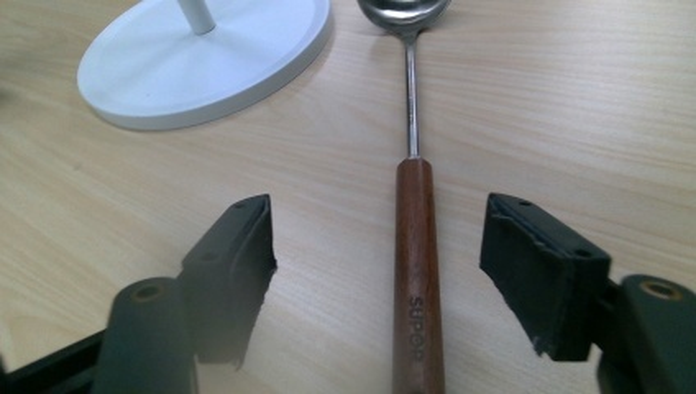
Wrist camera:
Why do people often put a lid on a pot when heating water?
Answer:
A lid traps heat and steam, so the water boils faster and uses less energy.
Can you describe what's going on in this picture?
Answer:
A metal ladle with a brown wooden handle lies on a pale wood-grain surface, between the dark fingers of a gripper. A round white base with a post rising from it stands at the upper left.
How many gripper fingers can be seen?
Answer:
Two
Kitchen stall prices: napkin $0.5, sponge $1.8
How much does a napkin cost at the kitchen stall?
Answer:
A napkin costs $0.5.
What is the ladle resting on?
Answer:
The ladle is resting on a light wood-grain surface.
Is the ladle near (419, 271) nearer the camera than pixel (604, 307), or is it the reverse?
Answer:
Pixel (604, 307).
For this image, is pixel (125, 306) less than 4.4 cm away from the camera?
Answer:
No.
